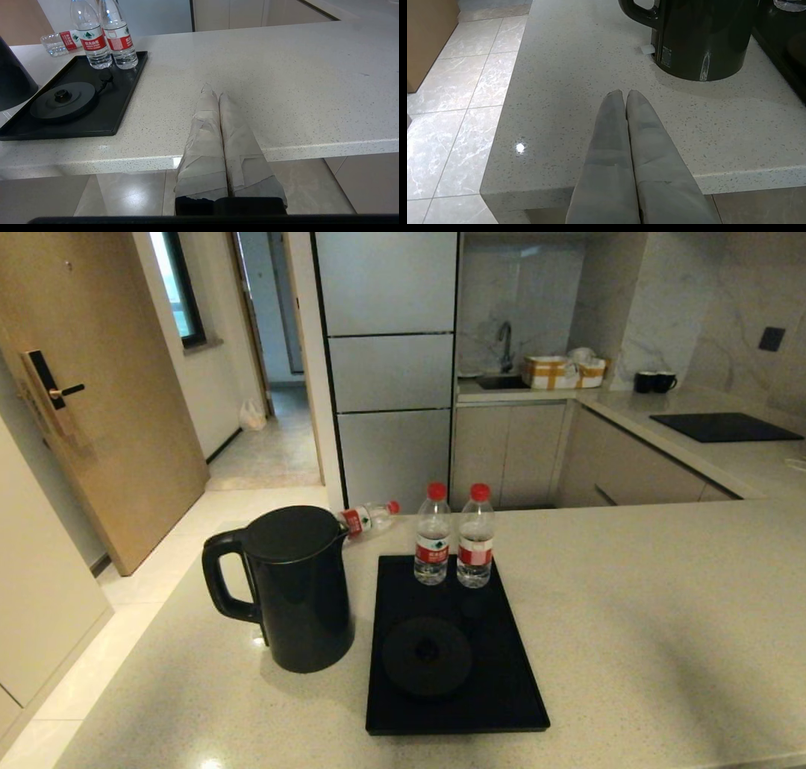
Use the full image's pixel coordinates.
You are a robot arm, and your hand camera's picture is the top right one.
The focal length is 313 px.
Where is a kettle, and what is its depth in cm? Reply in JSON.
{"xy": [703, 9], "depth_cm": 37.9}
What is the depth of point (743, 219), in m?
1.191
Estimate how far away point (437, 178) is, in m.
1.429
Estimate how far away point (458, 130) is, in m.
1.667
